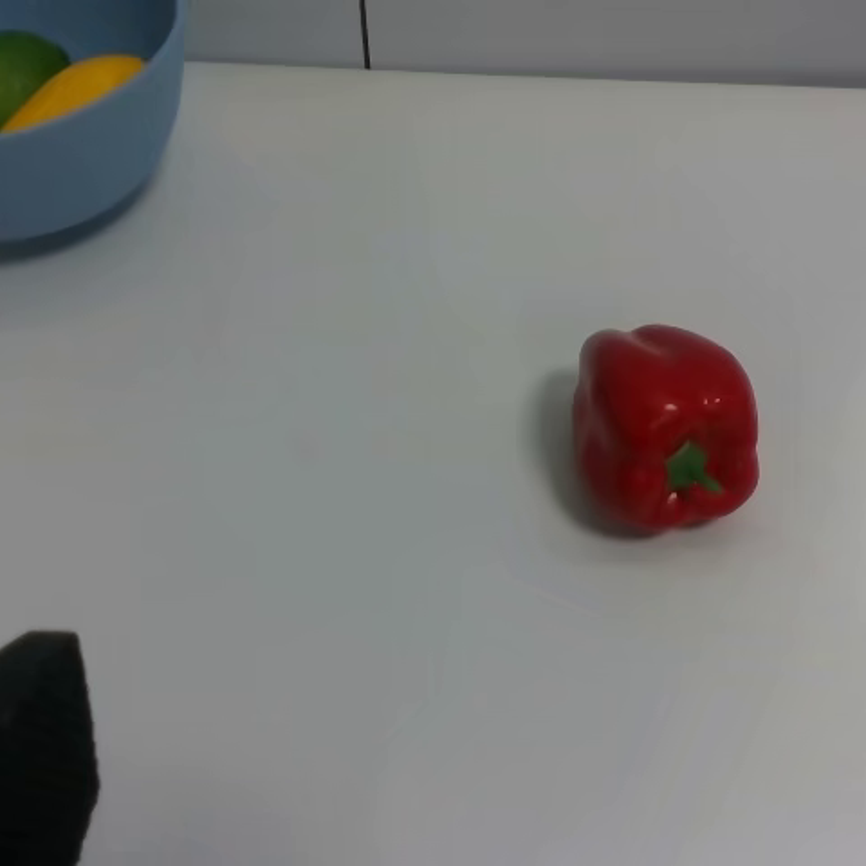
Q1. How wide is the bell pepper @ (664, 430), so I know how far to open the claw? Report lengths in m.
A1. 0.076 m

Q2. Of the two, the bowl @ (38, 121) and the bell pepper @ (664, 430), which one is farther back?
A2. The bowl

